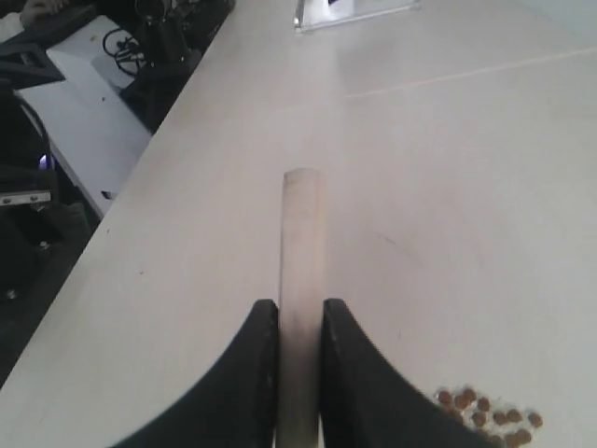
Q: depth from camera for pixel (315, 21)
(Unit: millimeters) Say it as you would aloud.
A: One thousand one hundred fifty-seven millimetres
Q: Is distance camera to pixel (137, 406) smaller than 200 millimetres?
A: No
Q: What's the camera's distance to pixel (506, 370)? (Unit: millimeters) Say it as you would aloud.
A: Three hundred twelve millimetres
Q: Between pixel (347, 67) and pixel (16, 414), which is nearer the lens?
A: Pixel (16, 414)
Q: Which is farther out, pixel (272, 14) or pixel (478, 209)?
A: Pixel (272, 14)
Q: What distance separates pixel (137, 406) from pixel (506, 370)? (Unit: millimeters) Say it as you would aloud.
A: Two hundred sixty-eight millimetres
